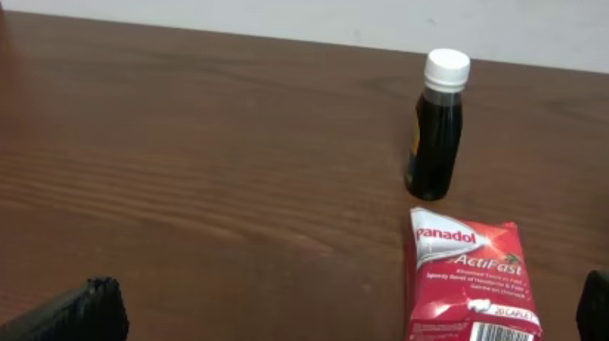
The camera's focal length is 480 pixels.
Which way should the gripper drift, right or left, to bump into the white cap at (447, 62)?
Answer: right
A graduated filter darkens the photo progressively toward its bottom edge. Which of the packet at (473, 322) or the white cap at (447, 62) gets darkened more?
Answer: the packet
